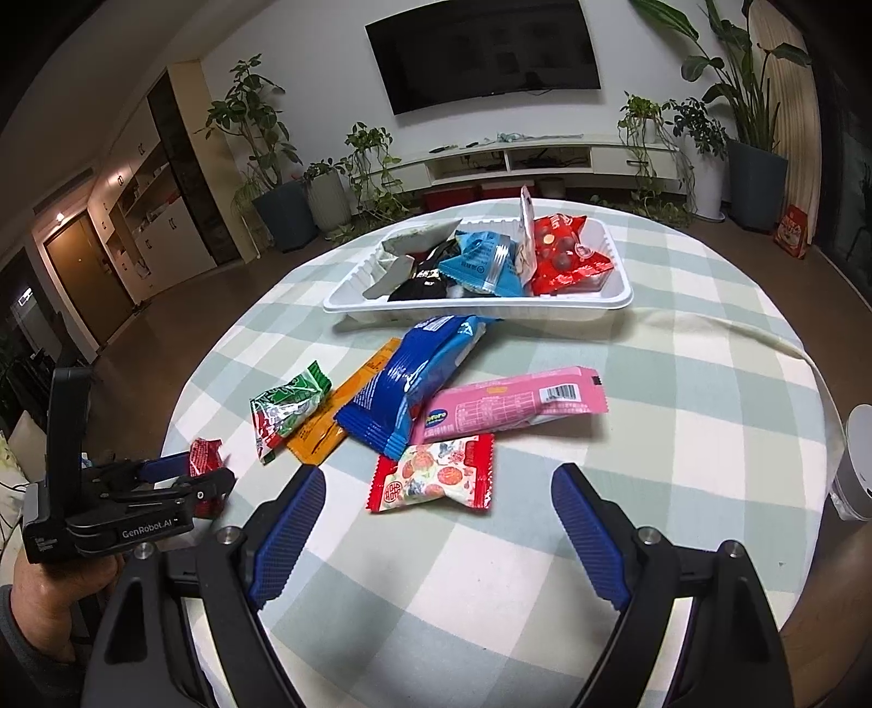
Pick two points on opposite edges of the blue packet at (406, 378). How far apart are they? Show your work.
Real span ~ 10.8 cm
Opposite edges: (363, 442), (449, 315)
Span in the image = sqrt((449 - 363)**2 + (442 - 315)**2) = 153 px
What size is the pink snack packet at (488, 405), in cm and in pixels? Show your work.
Real span ~ 11.6 cm
Opposite edges: (417, 418), (602, 387)
Span in the image = sqrt((602 - 417)**2 + (418 - 387)**2) = 188 px
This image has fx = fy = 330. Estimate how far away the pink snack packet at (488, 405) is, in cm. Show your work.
Depth = focal length * real span / span in the image = 330 * 11.6 / 188 = 20.4 cm
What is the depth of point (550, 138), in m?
1.523
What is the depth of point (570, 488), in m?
0.097
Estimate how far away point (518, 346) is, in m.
0.252
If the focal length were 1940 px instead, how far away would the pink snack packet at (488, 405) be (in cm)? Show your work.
Depth = focal length * real span / span in the image = 1940 * 11.6 / 188 = 119.7 cm
